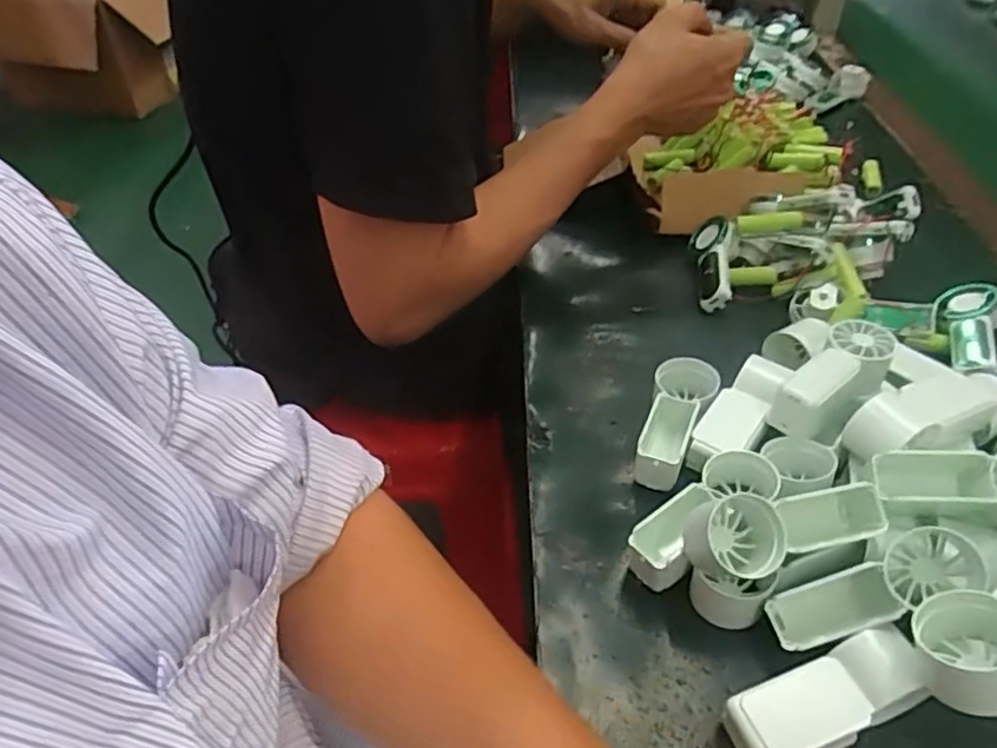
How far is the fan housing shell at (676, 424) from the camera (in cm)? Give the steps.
Opposite edges: (697, 358), (639, 485)
Real size ≈ 8.8 cm
Apparent size = √((697 − 639)² + (485 − 358)²) = 140 px
Focal length ≈ 710 px
Depth = focal length × real size / apparent size = 710 × 8.8 / 140 = 44.6 cm
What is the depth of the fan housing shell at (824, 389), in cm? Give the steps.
Opposite edges: (879, 325), (794, 435)
Real size ≈ 8.5 cm
Apparent size = √((879 − 794)² + (435 − 325)²) = 139 px
Depth = focal length × real size / apparent size = 710 × 8.5 / 139 = 43.4 cm
